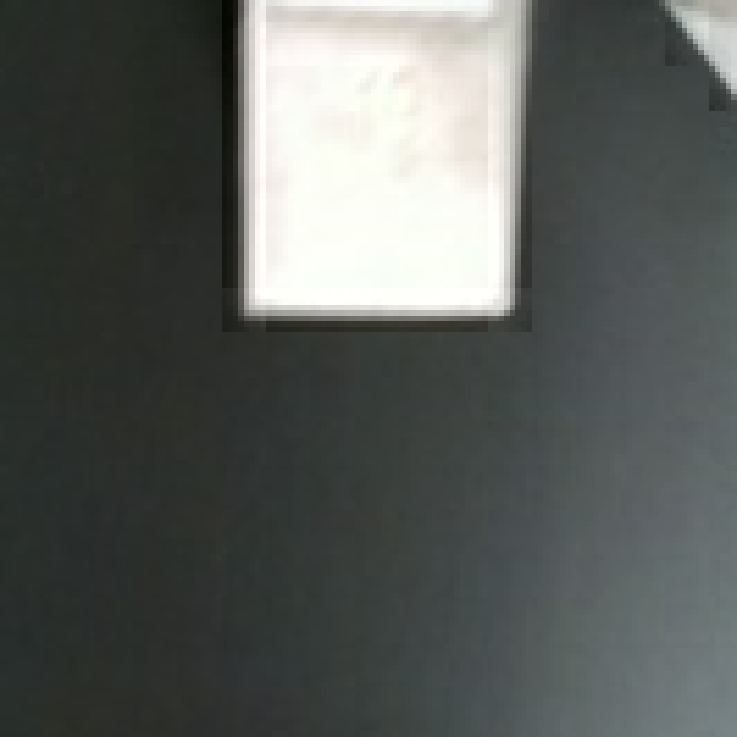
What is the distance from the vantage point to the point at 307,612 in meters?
0.139

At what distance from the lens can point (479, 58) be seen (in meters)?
0.097

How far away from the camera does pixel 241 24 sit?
124 mm

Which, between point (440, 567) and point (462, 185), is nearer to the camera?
point (462, 185)

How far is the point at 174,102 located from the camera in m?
0.126

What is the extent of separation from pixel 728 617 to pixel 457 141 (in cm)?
7.5

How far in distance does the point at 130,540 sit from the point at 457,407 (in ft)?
0.169

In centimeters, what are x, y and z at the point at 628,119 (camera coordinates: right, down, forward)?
(3.8, -2.1, 12.7)

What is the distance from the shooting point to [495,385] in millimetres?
134

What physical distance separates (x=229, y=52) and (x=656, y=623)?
0.084 meters

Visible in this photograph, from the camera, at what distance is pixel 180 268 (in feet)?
0.426

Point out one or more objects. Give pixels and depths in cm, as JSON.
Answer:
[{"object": "tagged leg", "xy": [379, 80], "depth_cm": 9.7}]

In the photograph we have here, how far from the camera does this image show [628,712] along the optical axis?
0.469ft

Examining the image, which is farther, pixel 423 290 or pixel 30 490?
pixel 30 490

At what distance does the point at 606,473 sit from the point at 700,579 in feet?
0.064

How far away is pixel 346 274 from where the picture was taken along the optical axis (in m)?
0.100

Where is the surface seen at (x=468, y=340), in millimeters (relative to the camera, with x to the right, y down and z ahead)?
(15, -2, 132)

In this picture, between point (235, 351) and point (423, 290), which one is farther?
point (235, 351)
